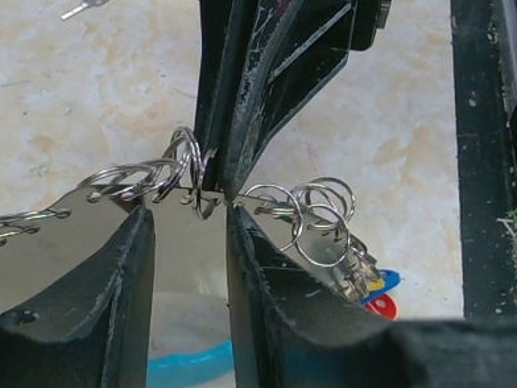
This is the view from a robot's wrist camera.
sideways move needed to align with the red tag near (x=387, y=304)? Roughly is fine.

Right by 10 centimeters.

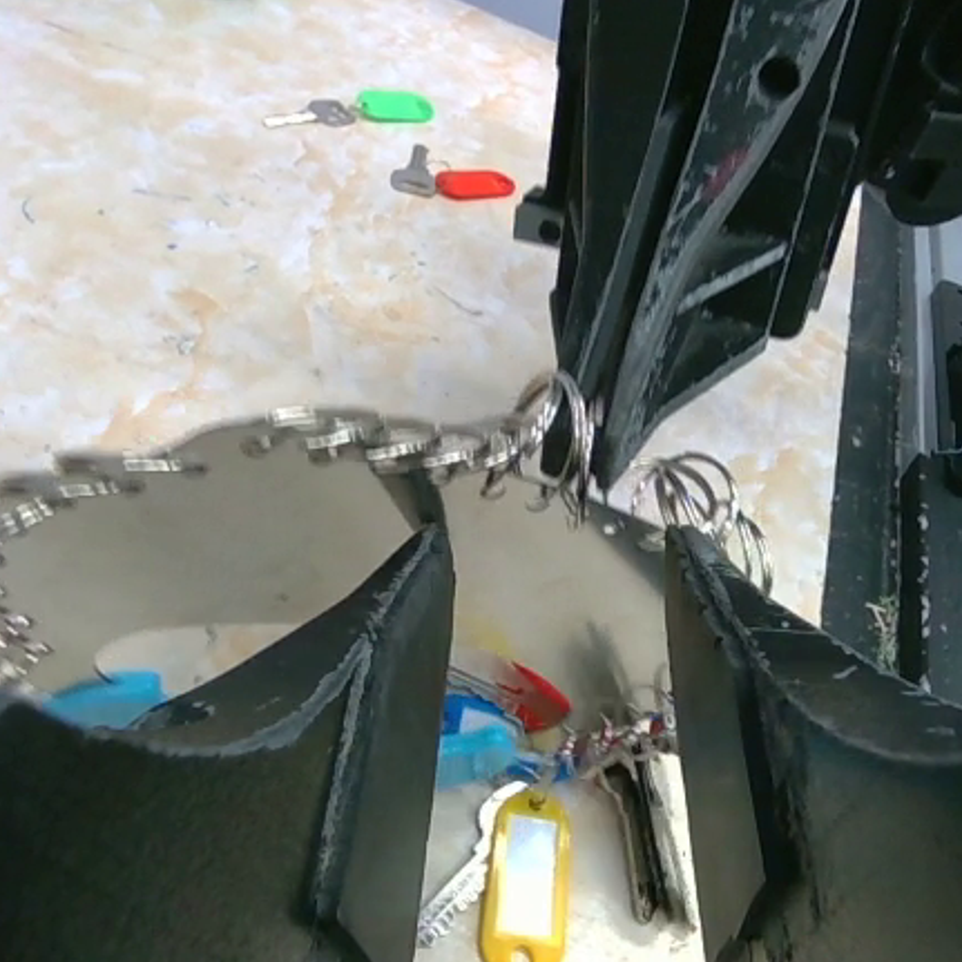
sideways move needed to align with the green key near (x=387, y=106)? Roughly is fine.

Left by 10 centimeters.

